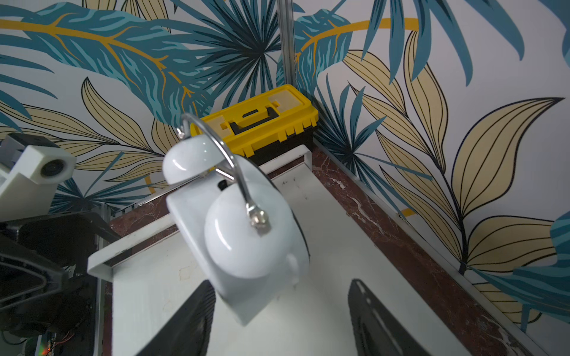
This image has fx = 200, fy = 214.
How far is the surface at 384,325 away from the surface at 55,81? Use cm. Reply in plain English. Taking depth into account, the surface at 384,325 and the surface at 55,81 are 68.6 centimeters apart.
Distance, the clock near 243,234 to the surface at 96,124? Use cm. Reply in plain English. Taking depth into account, the clock near 243,234 and the surface at 96,124 are 65.3 centimeters apart.
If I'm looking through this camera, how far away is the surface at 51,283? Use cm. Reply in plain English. Along the camera's viewing axis, the surface at 51,283 is 16.7 centimeters out.
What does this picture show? A white object with two rounded bells and a metal handle, resembling a twin-bell alarm clock, is tilted above a white surface between dark gripper fingers, with a yellow and black toolbox and leaf-patterned wallpaper behind it.
